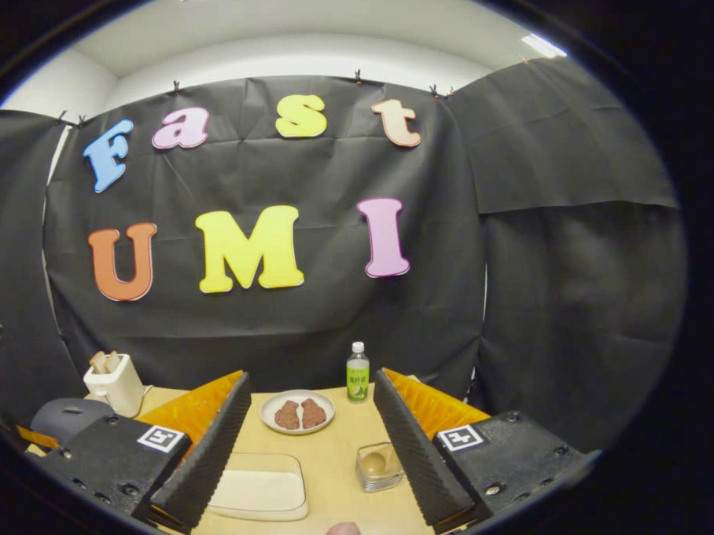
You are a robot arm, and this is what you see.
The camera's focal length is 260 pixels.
Please verify whether the lens is less than 1.1 m from the point at [512, 310].
yes

Please verify whether the lens is less than 0.5 m from the point at [479, 262].
no

Please verify whether the lens is less than 0.6 m from the point at [364, 301].
no

Please verify whether the lens is less than 1 m from the point at [301, 224].
yes

Please verify whether the lens is less than 0.29 m from the point at [201, 233].
no

Please verify whether the lens is less than 0.4 m from the point at [191, 207].
no

Work out how far the point at [288, 105] is from the camera's viewpoint. (Unit: meters) Roughly is fine. Leave out the unit.
0.79

What's the distance between the point at [191, 207] and the point at [479, 262]? (Unit: meters) Roughly is fine. Leave out the unit.
1.09

